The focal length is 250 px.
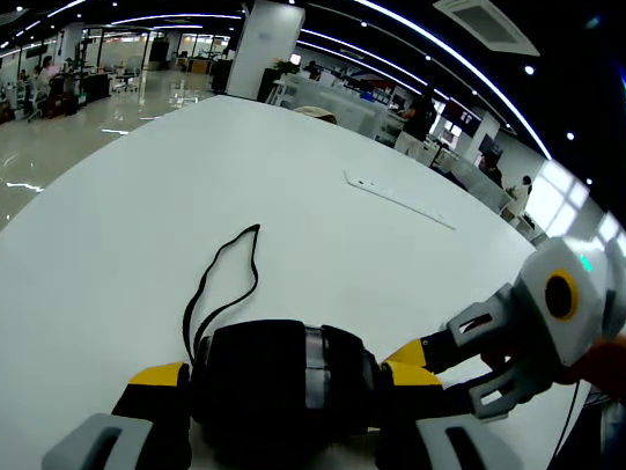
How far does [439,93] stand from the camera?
450.5 cm

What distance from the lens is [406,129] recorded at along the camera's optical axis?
2.583 metres

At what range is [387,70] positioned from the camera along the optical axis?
4.830 metres

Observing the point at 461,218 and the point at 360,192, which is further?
the point at 461,218

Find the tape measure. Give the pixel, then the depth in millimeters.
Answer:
(271, 405), 62 millimeters

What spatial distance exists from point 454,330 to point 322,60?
6.473 m

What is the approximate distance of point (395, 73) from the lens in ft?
15.834

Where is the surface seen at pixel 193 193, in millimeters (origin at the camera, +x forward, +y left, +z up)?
(264, 141, 51)

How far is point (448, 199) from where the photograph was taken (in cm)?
71.4

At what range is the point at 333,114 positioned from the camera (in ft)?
3.619

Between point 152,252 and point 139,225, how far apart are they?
43mm

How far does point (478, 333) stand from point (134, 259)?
0.875 ft

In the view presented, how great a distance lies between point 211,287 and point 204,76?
6.097m

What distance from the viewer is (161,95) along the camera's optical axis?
10.632 ft

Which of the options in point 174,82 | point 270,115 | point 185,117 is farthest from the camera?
point 174,82

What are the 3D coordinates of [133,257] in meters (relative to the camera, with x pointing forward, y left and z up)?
(0.167, 0.153, -0.017)

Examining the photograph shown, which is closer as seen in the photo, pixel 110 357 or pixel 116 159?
pixel 110 357

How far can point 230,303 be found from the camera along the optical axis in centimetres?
17.0
